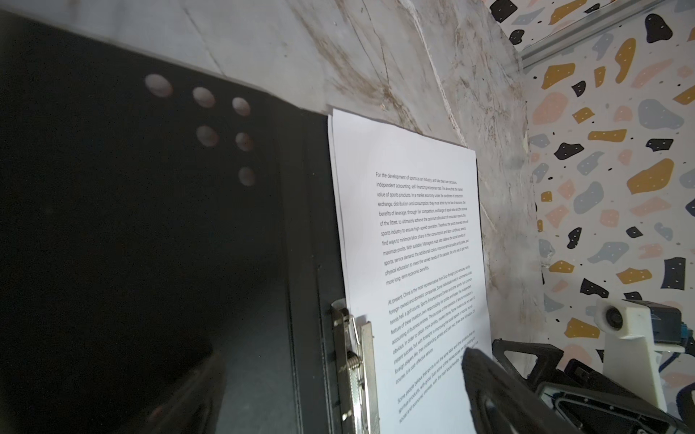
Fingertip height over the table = 3.4 cm
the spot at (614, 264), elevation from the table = 9.9 cm
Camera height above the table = 10.9 cm
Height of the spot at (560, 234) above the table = 2.6 cm
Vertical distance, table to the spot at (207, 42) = 0.0 cm
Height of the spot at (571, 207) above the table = 4.7 cm
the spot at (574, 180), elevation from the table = 5.5 cm
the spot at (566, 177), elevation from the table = 4.4 cm
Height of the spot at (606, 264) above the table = 8.8 cm
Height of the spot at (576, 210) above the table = 5.5 cm
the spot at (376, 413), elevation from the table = 0.0 cm
